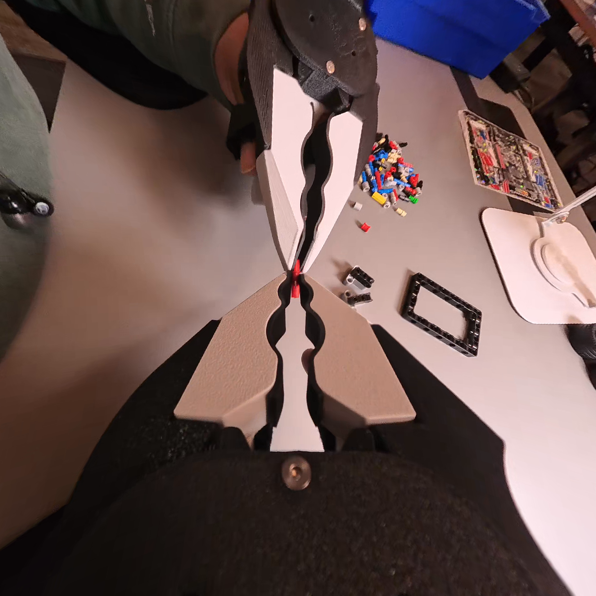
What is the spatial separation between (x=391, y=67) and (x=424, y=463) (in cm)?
56.1

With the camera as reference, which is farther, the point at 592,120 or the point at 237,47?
the point at 592,120

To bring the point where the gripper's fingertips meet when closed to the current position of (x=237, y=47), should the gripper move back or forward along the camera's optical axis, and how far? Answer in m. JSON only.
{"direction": "forward", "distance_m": 0.025}

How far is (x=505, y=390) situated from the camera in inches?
10.22

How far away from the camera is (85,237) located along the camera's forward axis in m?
0.19

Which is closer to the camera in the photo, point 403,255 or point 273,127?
point 273,127

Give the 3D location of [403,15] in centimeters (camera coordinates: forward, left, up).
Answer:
(40.1, -16.9, 45.4)

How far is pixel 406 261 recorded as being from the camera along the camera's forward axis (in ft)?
0.91

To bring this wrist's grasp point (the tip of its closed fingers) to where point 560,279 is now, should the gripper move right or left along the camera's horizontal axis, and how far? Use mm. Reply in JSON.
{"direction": "right", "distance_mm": 354}

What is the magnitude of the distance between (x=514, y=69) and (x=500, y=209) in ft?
1.26

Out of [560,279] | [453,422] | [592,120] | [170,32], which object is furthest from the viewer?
[592,120]

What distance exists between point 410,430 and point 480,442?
0.61 inches

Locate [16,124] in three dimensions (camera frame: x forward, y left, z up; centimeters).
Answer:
(15.7, 17.7, 11.0)

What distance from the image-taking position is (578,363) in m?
0.31

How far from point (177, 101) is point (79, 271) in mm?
191

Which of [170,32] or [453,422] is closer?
[453,422]

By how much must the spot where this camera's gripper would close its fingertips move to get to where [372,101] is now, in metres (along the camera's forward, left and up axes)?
(0.010, -0.048, 0.113)

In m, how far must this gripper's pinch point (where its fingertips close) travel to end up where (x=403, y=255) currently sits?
0.18

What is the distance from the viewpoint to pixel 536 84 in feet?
7.65

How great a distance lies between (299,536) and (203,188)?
9.92 inches

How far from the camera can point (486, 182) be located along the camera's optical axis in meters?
0.38

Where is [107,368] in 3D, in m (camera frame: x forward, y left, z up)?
(0.165, 0.126, -0.046)

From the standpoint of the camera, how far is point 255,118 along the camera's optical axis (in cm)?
12.7

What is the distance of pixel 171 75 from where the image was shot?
0.25 metres

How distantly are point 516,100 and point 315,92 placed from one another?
0.65m

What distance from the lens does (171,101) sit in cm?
24.3

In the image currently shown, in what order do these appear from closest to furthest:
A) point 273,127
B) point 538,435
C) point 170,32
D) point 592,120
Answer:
point 273,127
point 170,32
point 538,435
point 592,120
